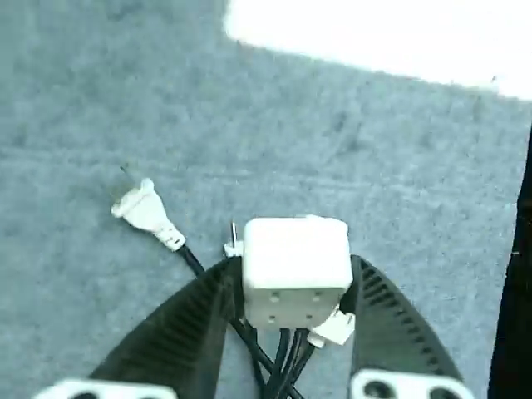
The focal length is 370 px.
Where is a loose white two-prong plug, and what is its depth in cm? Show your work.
Location: (143, 213)
Endpoints: (127, 192), (175, 251)
Span in the image = √((175 - 127)² + (251 - 192)²) = 76 px
Actual span ≈ 4.0 cm
Distance = focal length × actual span / span in the image = 370 × 4.0 / 76 = 19.5 cm
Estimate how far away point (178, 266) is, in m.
0.211
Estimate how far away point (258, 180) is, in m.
0.220
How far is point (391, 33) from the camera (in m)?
0.236
